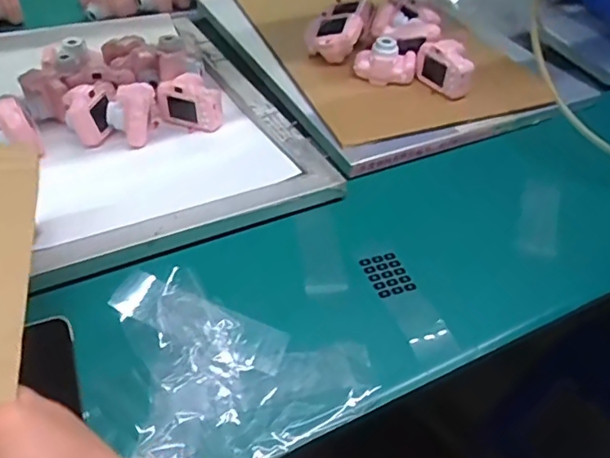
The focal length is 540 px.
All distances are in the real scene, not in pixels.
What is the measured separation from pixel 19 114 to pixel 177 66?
201 mm

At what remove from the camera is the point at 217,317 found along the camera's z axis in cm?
45.4

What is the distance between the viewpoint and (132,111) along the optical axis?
62.6 centimetres

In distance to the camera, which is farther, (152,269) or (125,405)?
(152,269)

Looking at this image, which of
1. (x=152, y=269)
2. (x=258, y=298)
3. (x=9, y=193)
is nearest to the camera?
(x=9, y=193)

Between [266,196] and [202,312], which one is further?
[266,196]

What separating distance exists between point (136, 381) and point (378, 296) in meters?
0.22

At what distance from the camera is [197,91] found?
2.157 feet

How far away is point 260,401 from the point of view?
41.2 centimetres

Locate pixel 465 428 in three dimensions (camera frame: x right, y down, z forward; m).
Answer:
(0.317, 0.395, 1.064)

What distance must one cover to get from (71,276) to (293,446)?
0.841 ft

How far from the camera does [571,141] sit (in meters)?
0.68

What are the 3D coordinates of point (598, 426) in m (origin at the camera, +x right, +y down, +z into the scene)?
(0.490, 0.329, 0.899)

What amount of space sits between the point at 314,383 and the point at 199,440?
0.10m

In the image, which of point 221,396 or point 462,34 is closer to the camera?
point 221,396

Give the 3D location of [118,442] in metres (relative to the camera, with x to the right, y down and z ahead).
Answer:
(-0.134, 0.152, 0.385)

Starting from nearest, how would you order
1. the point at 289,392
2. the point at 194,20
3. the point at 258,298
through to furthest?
the point at 289,392
the point at 258,298
the point at 194,20

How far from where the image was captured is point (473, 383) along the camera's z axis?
40.23 inches

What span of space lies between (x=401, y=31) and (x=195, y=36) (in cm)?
32.4

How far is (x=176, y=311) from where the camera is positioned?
451 mm

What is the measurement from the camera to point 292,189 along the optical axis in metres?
0.57

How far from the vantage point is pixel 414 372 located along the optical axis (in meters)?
0.44

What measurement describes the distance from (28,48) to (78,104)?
11.06 inches
